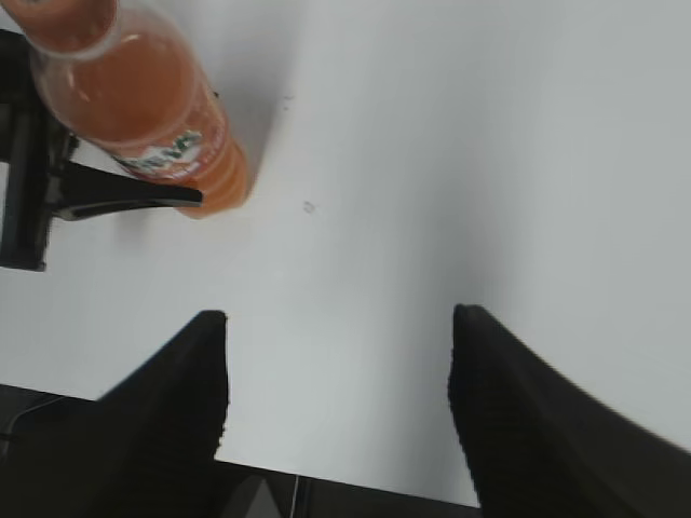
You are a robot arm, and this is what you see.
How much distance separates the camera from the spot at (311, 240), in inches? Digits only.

15.0

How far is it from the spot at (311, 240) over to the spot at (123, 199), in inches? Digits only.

5.5

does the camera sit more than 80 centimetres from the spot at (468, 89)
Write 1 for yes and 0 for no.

0

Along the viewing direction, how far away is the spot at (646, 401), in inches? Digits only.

14.3

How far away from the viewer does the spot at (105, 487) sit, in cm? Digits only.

6.1

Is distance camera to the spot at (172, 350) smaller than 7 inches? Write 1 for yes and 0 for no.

1

